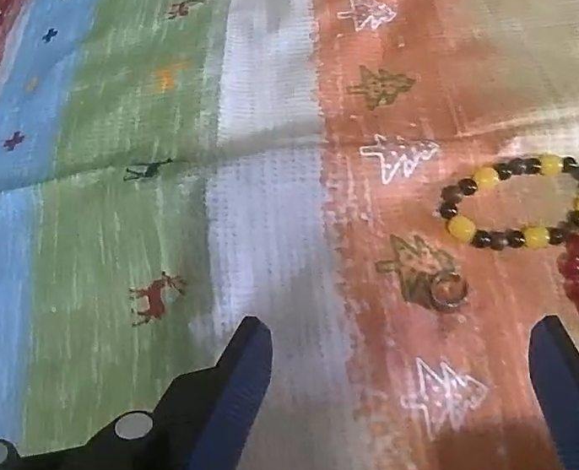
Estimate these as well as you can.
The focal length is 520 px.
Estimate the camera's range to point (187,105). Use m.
0.327 meters

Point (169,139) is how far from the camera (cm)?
31.6 centimeters

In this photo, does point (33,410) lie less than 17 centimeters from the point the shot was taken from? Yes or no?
No

